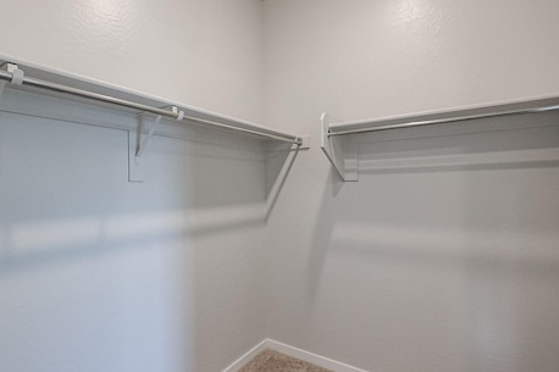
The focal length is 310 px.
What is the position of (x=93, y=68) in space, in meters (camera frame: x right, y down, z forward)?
(-0.76, -0.48, 1.16)

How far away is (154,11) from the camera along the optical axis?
142cm

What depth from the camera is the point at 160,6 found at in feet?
4.78

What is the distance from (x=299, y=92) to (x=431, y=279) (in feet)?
4.52

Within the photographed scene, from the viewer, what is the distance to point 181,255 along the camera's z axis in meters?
1.56

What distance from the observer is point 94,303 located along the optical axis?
1157mm

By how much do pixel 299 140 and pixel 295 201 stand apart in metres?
0.41

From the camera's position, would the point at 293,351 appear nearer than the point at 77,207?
No

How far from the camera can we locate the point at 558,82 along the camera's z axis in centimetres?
155

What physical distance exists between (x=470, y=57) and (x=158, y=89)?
1.56 meters

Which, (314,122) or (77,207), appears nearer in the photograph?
(77,207)

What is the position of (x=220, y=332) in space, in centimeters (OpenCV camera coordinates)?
(-37, 88, 182)

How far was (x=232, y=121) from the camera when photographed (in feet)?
5.05

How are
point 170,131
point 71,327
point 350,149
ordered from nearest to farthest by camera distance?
1. point 71,327
2. point 170,131
3. point 350,149

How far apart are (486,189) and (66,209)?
1907mm

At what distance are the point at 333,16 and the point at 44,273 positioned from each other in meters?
2.08

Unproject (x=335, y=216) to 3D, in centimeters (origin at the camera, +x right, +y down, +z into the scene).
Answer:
(33, 19, 202)

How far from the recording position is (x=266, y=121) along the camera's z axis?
2267 mm

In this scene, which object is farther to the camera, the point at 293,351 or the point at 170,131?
the point at 293,351

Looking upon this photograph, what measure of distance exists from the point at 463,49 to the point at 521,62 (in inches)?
9.8

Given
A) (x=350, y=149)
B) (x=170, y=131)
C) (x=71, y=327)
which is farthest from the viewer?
(x=350, y=149)

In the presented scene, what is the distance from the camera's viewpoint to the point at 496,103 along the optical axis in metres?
1.41

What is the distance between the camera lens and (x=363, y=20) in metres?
1.94
